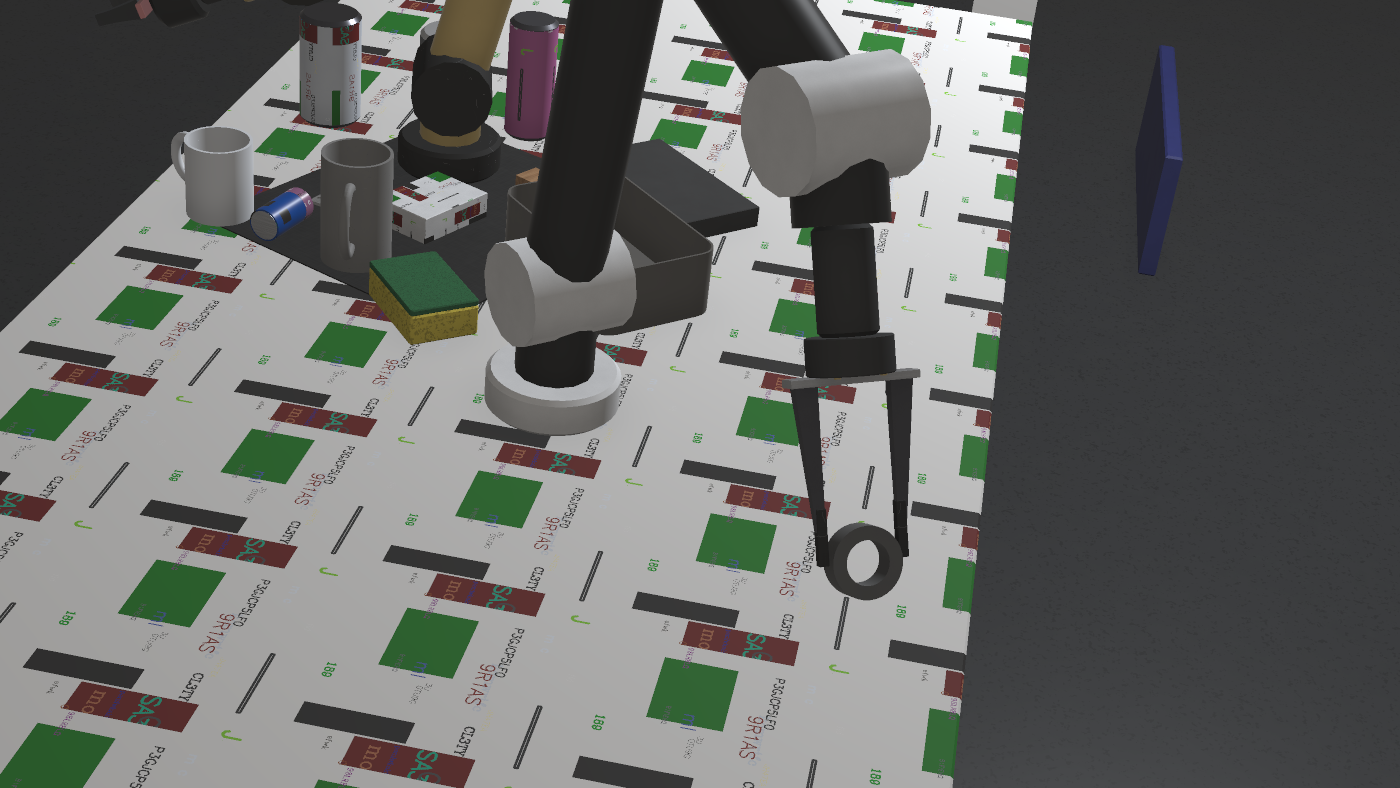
Measured in 3D, the distance from the can located at (330, 64) to the point at (361, 155) is 27 cm.
The distance between the lens and the can located at (330, 64) is 215 cm.
The offset in depth of the point at (556, 13) relative to the battery located at (281, 214) is 62 cm.
The direct distance between the mug located at (356, 203) and the battery located at (281, 214) works out to 11 cm.
Seen from the camera, the point at (361, 155) lies at a depth of 192 cm.
The estimated depth of the mug located at (356, 203) from the camera is 188 cm.
From the point at (507, 123) to the point at (821, 273) it is 92 cm.
